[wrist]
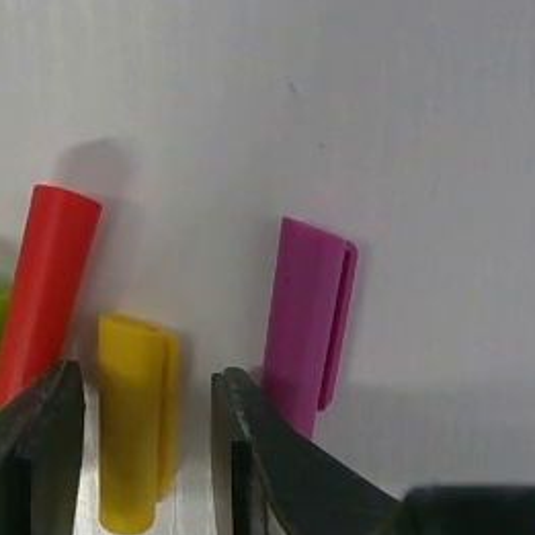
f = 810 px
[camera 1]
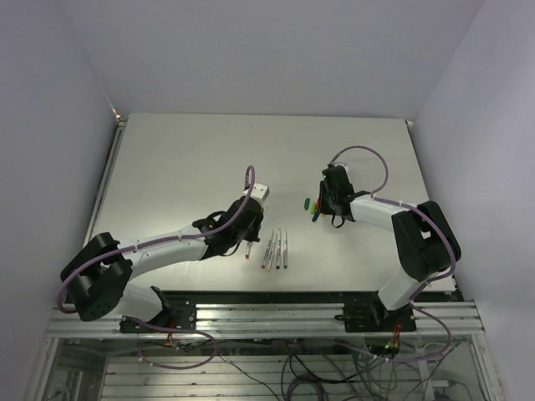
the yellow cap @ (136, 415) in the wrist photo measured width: 1.5 centimeters
